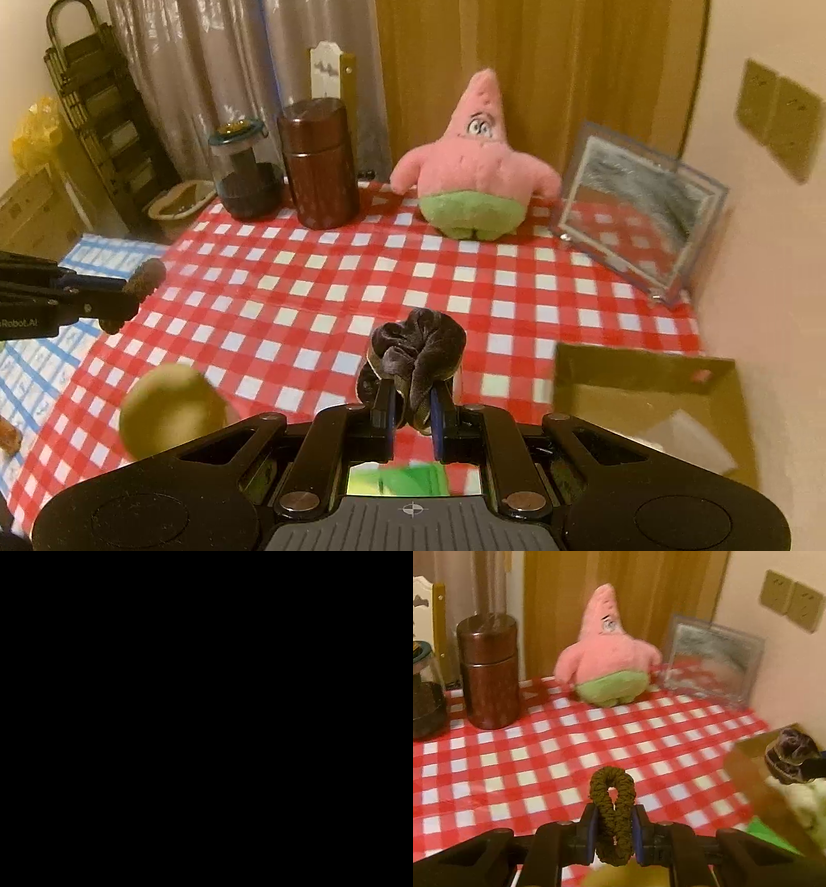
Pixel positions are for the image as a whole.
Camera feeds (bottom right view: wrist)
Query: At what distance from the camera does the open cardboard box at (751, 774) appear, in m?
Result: about 0.418 m
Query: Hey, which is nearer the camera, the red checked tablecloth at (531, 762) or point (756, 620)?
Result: the red checked tablecloth at (531, 762)
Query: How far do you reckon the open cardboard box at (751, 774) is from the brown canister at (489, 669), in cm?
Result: about 45.6 cm
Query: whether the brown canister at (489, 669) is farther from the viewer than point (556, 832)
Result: yep
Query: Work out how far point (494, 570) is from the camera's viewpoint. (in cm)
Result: about 113.6 cm
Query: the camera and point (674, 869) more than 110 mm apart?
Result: nope
